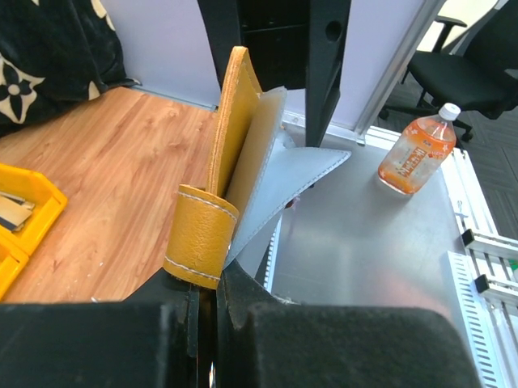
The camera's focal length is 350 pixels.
Input: What's the distance to the pale flat sheet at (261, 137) from the camera position? Reply in plain English.
Output: The pale flat sheet sits about 11.1 centimeters away.
Input: Could you tell me whether the orange bottle would fit into a gap 20 centimeters wide? Write 1 for yes and 0 for no.
Output: 1
Input: Work out how far the orange bottle is from the camera's viewpoint. Reply in plain English.
Output: Somewhere near 69.5 centimeters.
Input: how long is the thing, the orange bottle
Reply in plain English.
Output: Estimated 20.0 centimeters.
